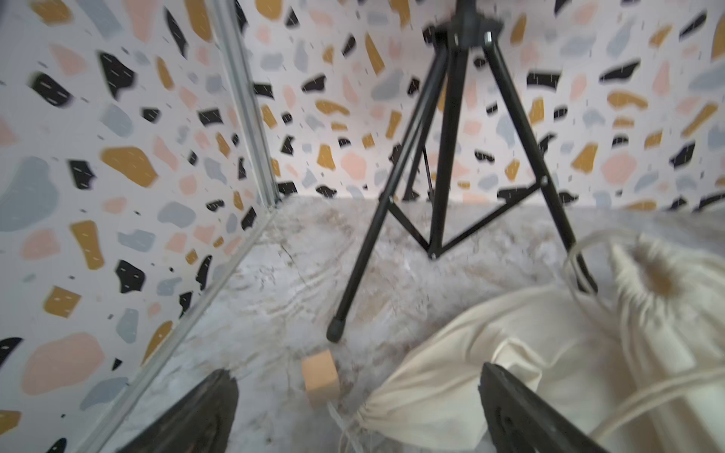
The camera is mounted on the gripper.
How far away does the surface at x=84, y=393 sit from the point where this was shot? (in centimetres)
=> 26.6
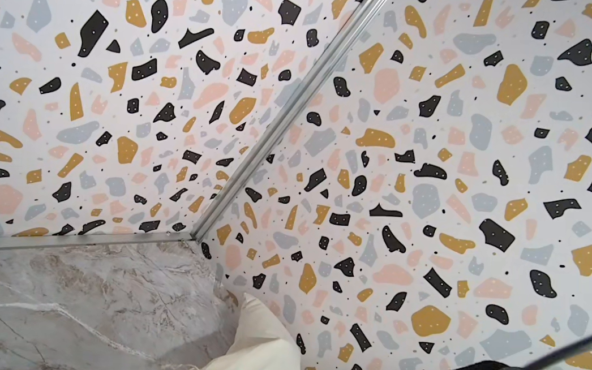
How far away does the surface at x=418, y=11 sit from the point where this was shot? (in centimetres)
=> 79.0
